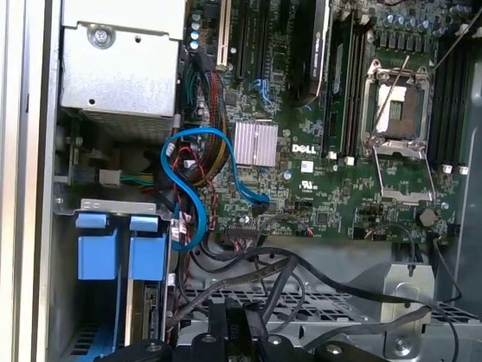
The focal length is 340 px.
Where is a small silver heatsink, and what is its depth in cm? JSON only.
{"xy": [255, 138], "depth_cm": 34.2}
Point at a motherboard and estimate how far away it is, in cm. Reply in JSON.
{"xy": [348, 156], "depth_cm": 34.9}
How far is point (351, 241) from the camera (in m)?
0.387
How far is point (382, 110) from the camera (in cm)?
33.9
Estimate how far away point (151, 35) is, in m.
0.190
